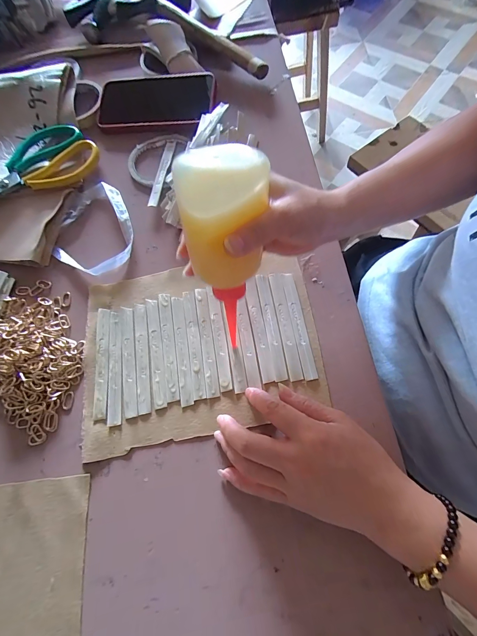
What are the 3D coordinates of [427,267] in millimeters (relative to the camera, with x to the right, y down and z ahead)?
(193, -52, 308)

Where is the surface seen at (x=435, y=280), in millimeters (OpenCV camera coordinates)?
(185, -35, 283)

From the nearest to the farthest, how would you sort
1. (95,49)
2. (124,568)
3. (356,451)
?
(356,451) → (124,568) → (95,49)

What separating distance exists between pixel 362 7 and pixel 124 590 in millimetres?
2182

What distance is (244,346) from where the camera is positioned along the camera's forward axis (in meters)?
0.306

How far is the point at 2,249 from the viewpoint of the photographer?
363 millimetres

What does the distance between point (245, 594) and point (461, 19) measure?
228.7cm

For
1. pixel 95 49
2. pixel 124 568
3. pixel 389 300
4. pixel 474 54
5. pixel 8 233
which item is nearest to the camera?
pixel 124 568

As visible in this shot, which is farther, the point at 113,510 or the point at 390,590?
the point at 113,510

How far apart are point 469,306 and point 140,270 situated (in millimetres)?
315

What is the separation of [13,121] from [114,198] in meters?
0.223

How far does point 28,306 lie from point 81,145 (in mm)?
230

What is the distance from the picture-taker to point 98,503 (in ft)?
0.888

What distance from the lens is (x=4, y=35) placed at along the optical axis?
0.500 meters

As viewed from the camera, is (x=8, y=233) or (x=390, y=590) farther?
(x=8, y=233)

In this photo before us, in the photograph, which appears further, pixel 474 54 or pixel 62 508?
pixel 474 54

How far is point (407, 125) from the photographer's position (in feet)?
2.330

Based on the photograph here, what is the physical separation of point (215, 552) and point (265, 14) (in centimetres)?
73.7

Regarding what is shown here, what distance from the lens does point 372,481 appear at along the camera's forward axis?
0.220m

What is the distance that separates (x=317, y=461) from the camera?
0.224 m

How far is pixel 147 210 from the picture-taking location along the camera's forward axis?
1.212 ft

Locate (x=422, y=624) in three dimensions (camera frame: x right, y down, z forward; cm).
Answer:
(13.7, 22.8, 22.5)

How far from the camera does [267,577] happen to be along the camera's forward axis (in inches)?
9.55
